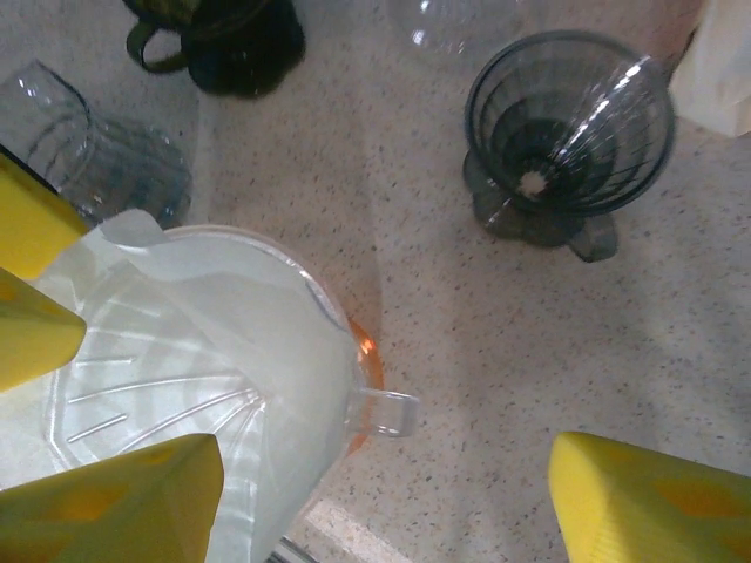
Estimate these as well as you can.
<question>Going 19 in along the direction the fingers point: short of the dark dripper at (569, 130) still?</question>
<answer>nope</answer>
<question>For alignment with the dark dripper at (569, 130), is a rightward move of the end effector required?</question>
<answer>yep</answer>
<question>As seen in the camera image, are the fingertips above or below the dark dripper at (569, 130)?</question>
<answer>below</answer>
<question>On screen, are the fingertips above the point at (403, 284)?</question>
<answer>nope</answer>
